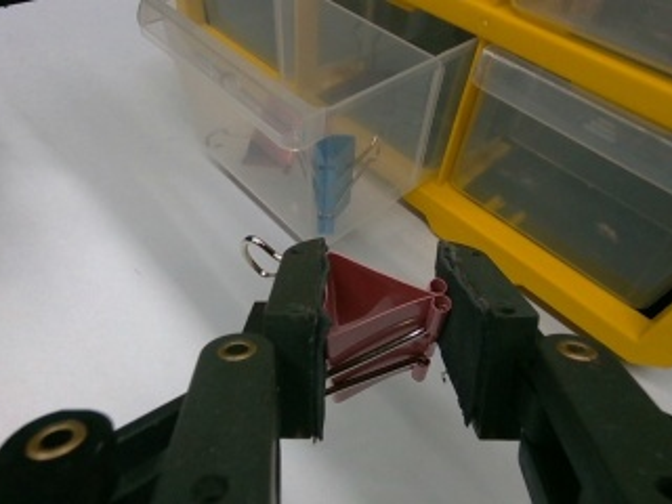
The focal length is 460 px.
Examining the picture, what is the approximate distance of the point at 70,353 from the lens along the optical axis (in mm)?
202

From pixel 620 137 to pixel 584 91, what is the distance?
0.073 feet

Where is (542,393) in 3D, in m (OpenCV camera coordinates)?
(0.030, 0.021, 0.066)

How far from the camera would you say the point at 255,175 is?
9.04 inches

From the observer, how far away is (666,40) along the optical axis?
145mm

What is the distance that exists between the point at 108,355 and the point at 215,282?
0.190 ft

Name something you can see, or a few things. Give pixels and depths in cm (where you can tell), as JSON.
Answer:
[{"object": "red binder clip", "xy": [376, 320]}, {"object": "blue binder clip", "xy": [332, 179], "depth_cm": 18.5}]

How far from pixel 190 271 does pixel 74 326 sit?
0.06m

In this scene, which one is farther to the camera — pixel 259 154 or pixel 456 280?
pixel 259 154

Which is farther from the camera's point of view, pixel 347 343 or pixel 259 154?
pixel 259 154

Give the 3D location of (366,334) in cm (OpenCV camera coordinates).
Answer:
(0.6, 1.6, 9.0)

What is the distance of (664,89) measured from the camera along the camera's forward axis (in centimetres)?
14.8

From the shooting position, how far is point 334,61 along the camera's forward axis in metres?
0.24

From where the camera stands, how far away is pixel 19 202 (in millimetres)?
258

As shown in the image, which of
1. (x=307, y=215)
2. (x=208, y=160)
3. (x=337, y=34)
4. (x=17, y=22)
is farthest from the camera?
(x=17, y=22)

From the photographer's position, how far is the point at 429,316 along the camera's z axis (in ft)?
0.31

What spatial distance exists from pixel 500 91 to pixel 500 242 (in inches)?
2.98

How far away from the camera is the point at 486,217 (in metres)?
0.24
